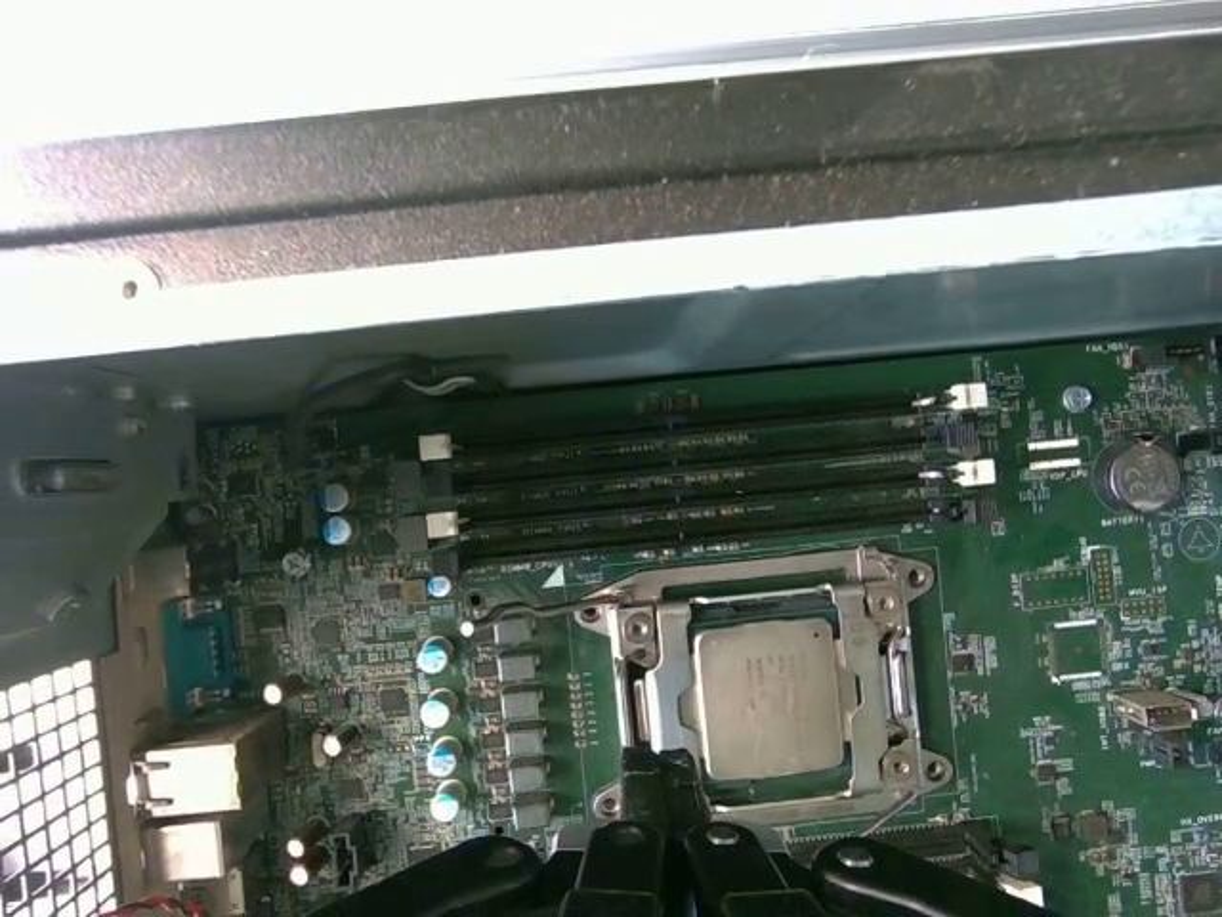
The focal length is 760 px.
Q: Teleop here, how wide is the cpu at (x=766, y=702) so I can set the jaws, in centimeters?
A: 4.0
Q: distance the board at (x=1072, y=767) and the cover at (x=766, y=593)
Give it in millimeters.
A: 105
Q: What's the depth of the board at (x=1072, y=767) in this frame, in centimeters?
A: 21.7
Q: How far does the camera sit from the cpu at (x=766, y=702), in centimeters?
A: 20.7
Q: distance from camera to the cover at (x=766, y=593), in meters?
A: 0.210
